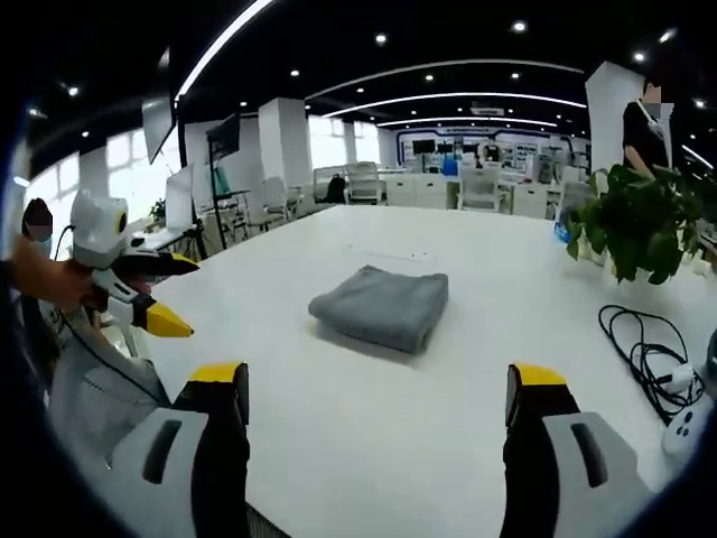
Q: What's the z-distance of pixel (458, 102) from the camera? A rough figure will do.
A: ~5.2 m
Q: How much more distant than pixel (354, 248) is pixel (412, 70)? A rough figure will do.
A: ~2.6 m
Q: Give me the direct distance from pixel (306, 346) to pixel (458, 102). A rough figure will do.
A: ~7.1 m
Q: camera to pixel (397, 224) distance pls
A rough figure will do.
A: ~0.9 m
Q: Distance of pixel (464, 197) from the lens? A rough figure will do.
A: ~2.5 m
